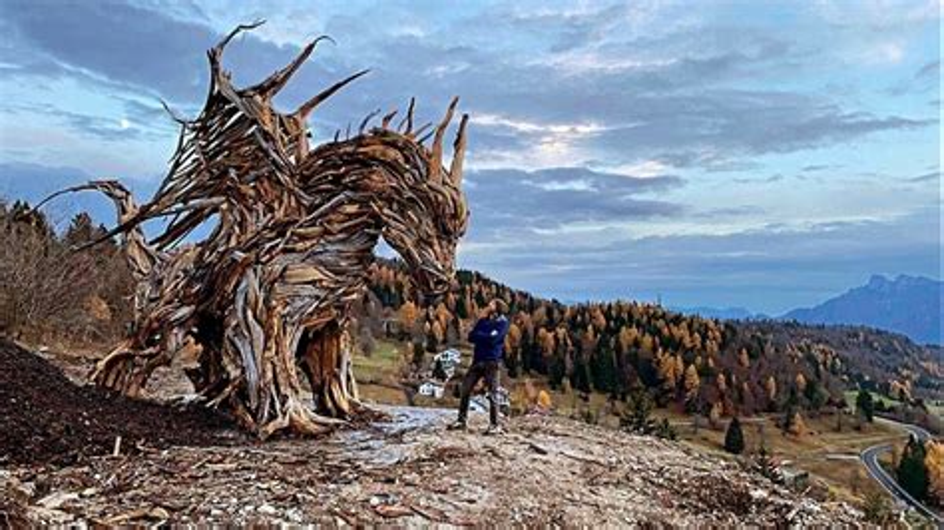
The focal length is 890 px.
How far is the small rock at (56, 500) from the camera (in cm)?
827.3
